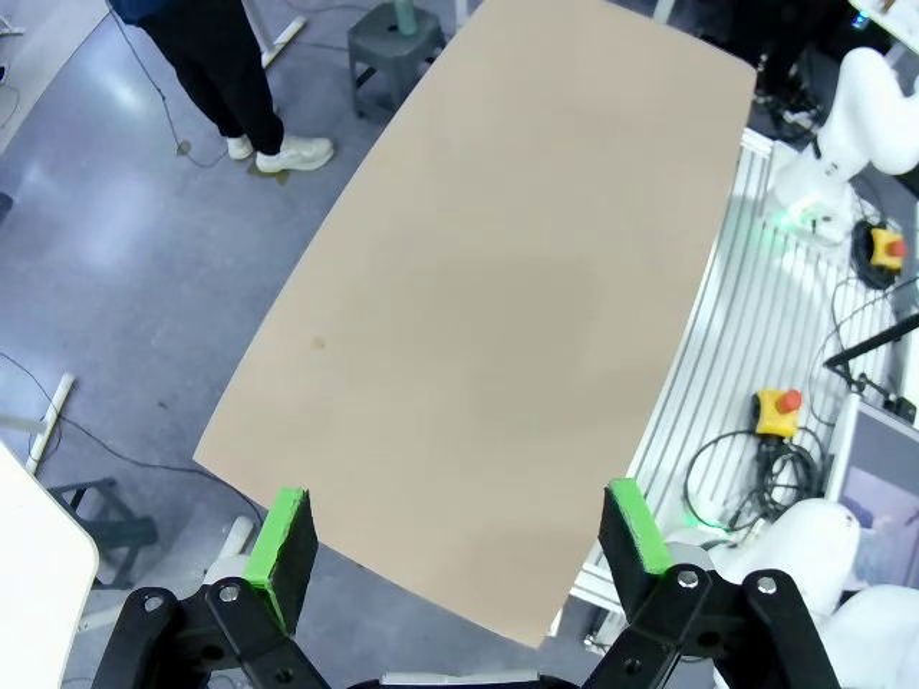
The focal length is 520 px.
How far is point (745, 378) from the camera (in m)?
0.876
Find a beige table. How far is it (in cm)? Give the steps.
Position in the image: (488, 317)
Endpoints: (334, 206), (667, 372)
Size in the image = √((667 − 334)² + (372 − 206)²) = 372 px
True size ≈ 59.5 cm
Distance from the camera = focal length × true size / size in the image = 520 × 59.5 / 372 = 83.2 cm
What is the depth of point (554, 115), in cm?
85.9
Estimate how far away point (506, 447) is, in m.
0.730
